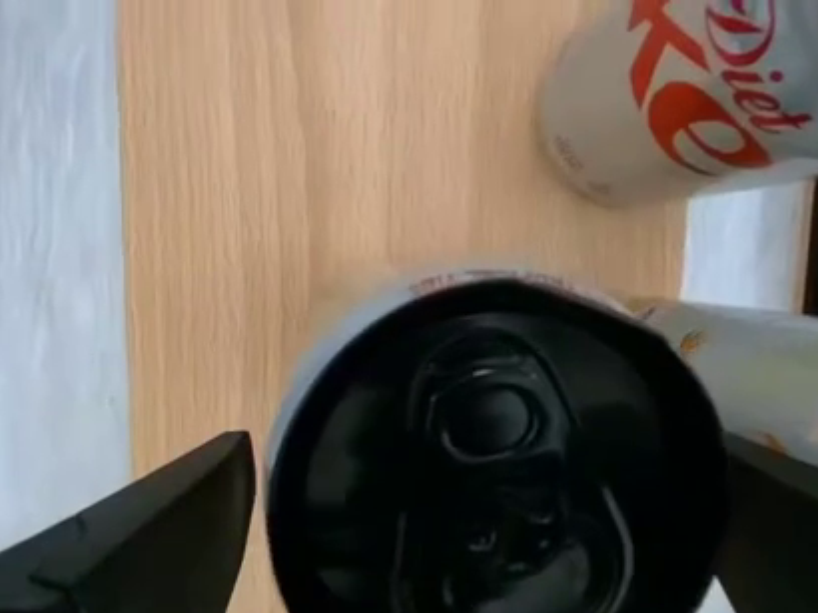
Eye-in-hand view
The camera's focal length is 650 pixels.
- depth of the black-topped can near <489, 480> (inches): 3.3
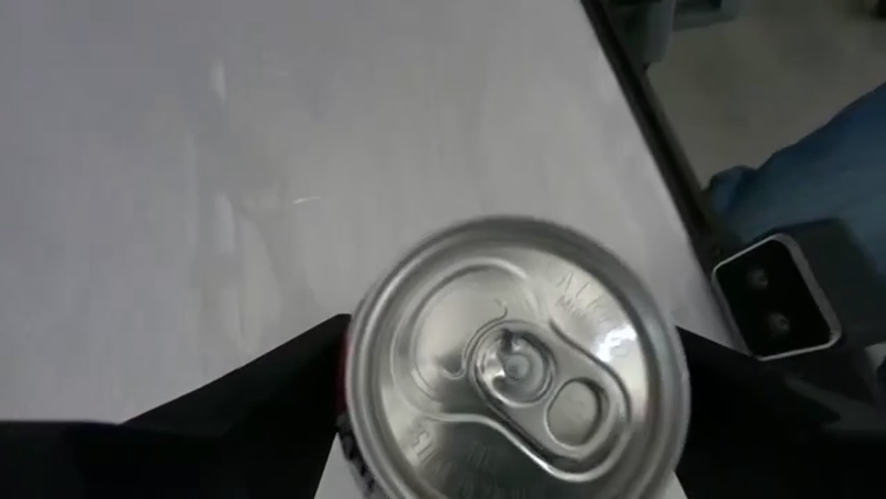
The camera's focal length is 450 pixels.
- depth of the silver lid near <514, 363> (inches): 2.9
